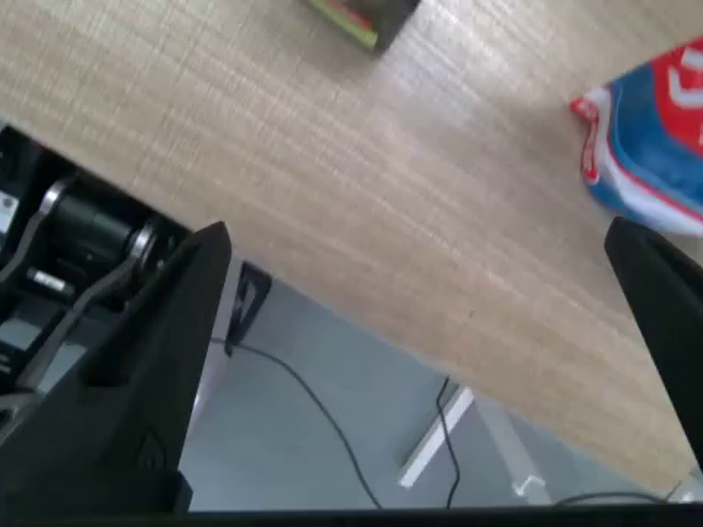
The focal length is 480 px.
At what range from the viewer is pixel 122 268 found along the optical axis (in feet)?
2.525

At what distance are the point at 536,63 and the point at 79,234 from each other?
74.1cm

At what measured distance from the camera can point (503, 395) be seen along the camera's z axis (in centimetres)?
28.3

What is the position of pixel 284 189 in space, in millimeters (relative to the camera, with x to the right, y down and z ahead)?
(-32, -37, 239)

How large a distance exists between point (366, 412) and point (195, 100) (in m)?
1.026

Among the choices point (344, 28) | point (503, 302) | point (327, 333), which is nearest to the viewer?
point (344, 28)

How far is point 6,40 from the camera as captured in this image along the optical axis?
0.216m

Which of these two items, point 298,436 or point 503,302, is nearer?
point 503,302

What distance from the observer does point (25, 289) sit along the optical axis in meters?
0.742

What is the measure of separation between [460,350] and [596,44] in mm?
172

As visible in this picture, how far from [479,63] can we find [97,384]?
0.213 m

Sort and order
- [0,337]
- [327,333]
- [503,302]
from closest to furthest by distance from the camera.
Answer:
1. [503,302]
2. [0,337]
3. [327,333]

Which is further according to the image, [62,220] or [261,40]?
[62,220]

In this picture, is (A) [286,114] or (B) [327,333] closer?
(A) [286,114]

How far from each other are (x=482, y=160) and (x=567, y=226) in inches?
2.39

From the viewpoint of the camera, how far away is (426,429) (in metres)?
1.172

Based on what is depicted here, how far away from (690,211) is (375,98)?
14.6cm

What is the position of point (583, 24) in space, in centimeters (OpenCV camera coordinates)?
(11.1, -11.5, 22.2)

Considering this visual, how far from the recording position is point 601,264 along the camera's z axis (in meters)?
0.260

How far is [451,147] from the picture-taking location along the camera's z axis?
236 millimetres

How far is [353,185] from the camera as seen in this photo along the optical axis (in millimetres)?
240

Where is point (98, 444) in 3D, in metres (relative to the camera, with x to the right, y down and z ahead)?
(-0.033, 0.024, 0.065)

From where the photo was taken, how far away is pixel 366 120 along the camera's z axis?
0.758 feet
